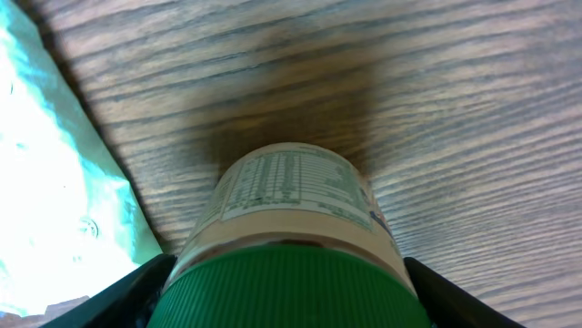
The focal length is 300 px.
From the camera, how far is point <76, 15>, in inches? 3.9in
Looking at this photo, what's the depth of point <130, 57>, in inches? 4.1in
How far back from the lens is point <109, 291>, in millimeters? 68mm
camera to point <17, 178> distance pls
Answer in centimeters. 9.8cm
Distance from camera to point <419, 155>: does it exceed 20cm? no
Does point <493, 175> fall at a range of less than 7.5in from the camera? yes
